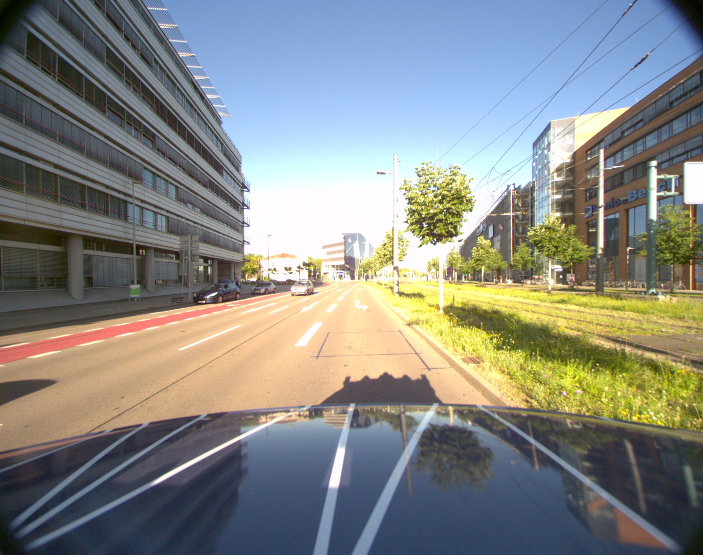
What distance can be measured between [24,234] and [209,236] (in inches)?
674

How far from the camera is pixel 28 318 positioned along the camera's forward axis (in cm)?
1148

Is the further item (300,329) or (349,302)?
(349,302)

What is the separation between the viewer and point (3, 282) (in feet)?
38.8

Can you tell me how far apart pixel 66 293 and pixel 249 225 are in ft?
109

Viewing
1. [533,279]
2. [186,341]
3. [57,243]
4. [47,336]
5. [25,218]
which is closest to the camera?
[186,341]

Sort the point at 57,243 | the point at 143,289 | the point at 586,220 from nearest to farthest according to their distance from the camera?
1. the point at 57,243
2. the point at 143,289
3. the point at 586,220

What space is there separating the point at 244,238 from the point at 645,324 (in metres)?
48.5

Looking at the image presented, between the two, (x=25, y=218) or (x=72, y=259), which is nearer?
(x=25, y=218)

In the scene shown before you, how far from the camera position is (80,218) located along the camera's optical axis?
47.1 feet

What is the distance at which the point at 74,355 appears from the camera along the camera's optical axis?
6.18 metres

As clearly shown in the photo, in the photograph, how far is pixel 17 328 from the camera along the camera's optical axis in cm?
947

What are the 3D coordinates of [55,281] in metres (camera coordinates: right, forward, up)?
(-17.12, 14.21, -0.07)

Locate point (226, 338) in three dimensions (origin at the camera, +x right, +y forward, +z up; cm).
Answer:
(-371, 725, -172)

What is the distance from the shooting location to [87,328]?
32.5ft

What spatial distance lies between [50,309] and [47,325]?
456cm

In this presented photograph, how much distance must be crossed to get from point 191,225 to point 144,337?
71.7ft

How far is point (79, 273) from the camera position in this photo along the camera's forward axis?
1474 centimetres

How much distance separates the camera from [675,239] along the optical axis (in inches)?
809

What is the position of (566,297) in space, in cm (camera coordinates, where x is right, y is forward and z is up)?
(1452, 1676, -118)

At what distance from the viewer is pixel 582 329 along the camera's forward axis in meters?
8.27

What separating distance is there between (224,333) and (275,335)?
1.93m

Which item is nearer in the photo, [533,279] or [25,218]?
[25,218]
